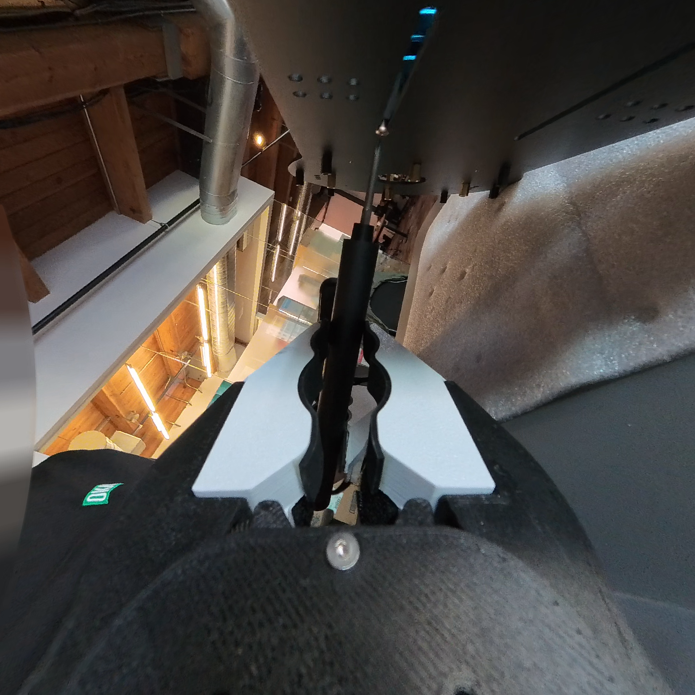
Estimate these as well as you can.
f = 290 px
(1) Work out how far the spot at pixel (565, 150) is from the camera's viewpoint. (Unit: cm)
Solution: About 12.8 cm.
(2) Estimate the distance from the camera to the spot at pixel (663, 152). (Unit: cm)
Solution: About 9.7 cm.
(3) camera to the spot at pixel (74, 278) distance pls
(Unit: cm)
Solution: About 233.9 cm.
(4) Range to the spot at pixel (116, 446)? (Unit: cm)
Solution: About 307.1 cm.
